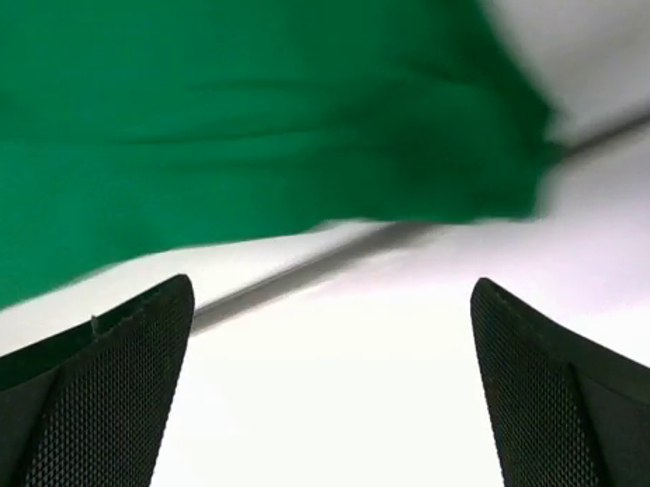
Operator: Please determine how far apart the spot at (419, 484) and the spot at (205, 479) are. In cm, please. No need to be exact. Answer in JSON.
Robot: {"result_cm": 13}
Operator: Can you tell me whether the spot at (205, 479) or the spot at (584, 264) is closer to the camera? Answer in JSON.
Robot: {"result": "spot at (584, 264)"}
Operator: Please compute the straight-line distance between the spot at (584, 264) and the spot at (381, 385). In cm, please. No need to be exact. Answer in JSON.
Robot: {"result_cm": 12}
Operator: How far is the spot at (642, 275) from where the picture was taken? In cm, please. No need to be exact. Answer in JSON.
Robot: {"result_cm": 24}
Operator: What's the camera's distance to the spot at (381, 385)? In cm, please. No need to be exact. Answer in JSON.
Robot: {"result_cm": 29}
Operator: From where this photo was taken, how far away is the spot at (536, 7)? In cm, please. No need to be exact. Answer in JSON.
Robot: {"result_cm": 19}
